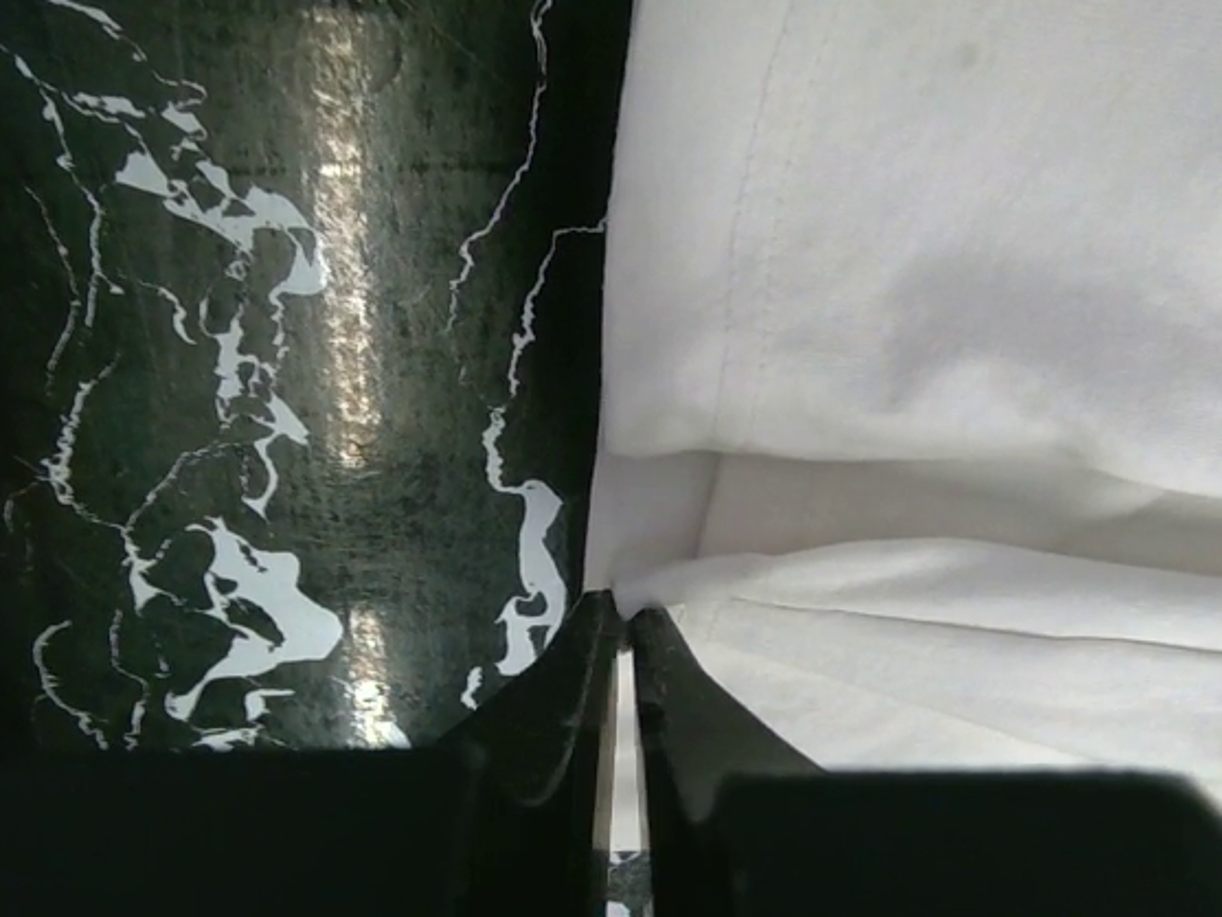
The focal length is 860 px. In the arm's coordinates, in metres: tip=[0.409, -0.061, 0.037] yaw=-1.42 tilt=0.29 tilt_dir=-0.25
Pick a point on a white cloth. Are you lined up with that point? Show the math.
White cloth: pixel (972, 268)
Where the gripper would land: (616, 552)
Gap right in the image ~ 0.060 m
Gap up in the image ~ 0.054 m
Image right, in the arm's axes = (cos(yaw), sin(yaw)) = (cos(-1.42), sin(-1.42)) = (0.150, -0.989)
Image up, in the arm's axes = (-sin(yaw), cos(yaw)) = (0.989, 0.150)
Move = gap right * image right + gap up * image up = 0.060 * (0.150, -0.989) + 0.054 * (0.989, 0.150) = (0.062, -0.051) m
Target = tip + move = (0.409, -0.061) + (0.062, -0.051) = (0.471, -0.112) m
Length of the move = sqrt(0.062**2 + (-0.051)**2) = 0.080 m
Lined up (within 0.02 m)? 0.080 >= 0.02, so no
